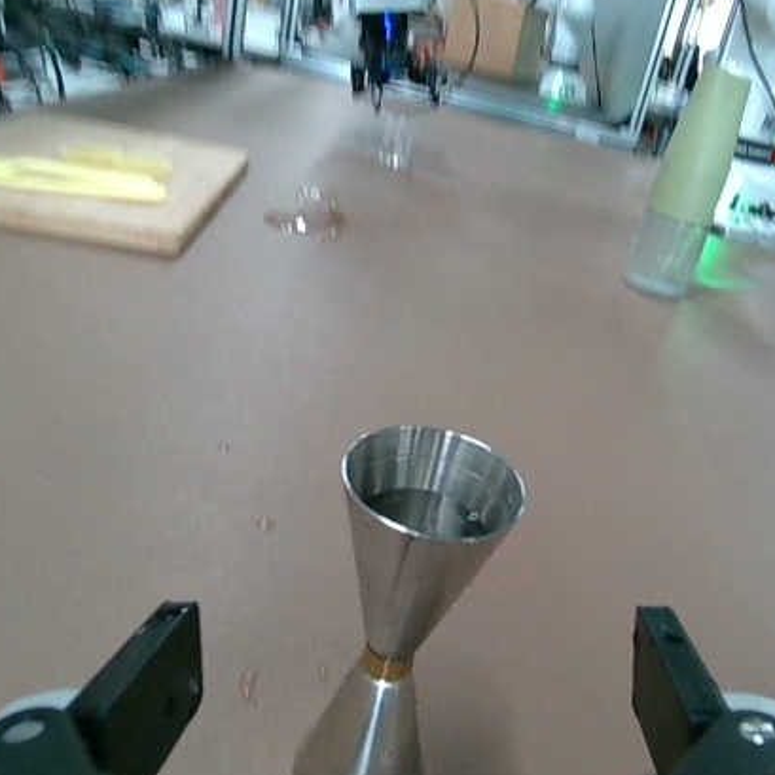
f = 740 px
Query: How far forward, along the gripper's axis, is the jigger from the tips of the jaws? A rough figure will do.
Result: approximately 4 centimetres
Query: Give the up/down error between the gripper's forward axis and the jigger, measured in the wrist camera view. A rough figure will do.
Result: 2 centimetres up
